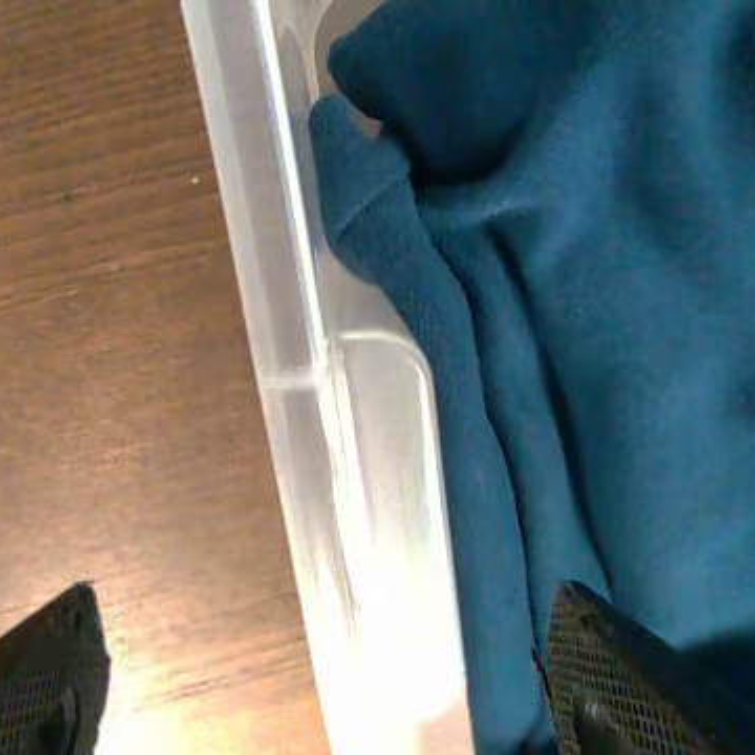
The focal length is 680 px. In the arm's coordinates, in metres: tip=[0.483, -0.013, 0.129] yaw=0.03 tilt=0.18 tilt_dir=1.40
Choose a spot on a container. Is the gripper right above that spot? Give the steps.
Container: pixel (256, 61)
Spot straight below the gripper: (314, 363)
Gap right in the picture: about -0.017 m
Gap up in the picture: about 0.093 m
Picture right, in the arm's axes = (cos(yaw), sin(yaw)) = (cos(0.03), sin(0.03)) = (1.000, 0.030)
Picture up, in the arm's axes = (-sin(yaw), cos(yaw)) = (-0.030, 1.000)
Move = gap right * picture right + gap up * picture up = -0.017 * (1.000, 0.030) + 0.093 * (-0.030, 1.000) = (-0.020, 0.092) m
Goal = tip + move = (0.483, -0.013) + (-0.020, 0.092) = (0.463, 0.079) m
Distance to move = sqrt((-0.020)^2 + 0.092^2) = 0.094 m
Lined up (within 0.02 m)? 0.094 >= 0.02, so no
